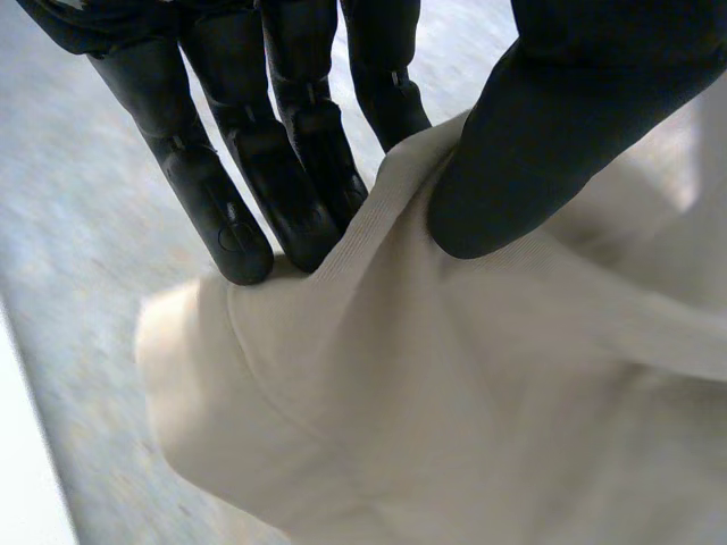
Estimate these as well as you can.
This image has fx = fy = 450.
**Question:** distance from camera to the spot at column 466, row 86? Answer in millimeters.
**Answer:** 737 mm

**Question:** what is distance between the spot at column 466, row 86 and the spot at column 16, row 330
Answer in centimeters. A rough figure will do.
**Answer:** 79 cm

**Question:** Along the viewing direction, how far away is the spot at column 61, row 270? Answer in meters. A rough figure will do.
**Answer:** 0.67 m

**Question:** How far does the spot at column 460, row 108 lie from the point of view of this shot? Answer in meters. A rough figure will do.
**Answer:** 0.73 m

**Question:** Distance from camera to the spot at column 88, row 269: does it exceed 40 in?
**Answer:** no

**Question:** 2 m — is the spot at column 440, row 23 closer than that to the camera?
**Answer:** yes

